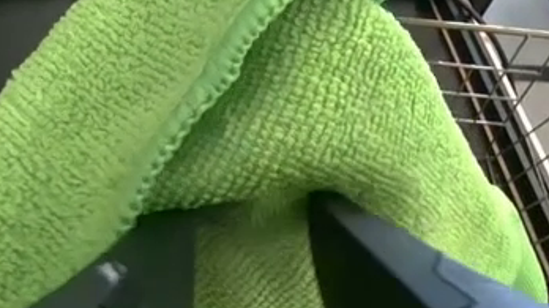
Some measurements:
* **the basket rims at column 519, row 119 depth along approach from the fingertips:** 34 centimeters
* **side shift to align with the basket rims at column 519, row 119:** right by 26 centimeters
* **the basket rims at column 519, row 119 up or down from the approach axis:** down
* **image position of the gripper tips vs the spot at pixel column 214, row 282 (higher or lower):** higher
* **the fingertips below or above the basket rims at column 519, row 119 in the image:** below
